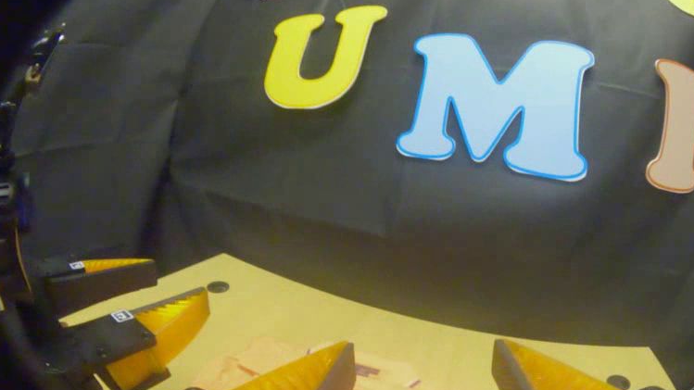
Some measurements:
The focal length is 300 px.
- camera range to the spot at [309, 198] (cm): 61.6
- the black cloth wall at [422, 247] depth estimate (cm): 51.6
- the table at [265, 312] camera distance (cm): 51.4
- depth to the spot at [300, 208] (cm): 62.6
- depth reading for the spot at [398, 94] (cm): 53.3
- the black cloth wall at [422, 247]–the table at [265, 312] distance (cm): 33.2
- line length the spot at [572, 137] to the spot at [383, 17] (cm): 47.9
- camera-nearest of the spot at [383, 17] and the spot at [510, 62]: spot at [510, 62]
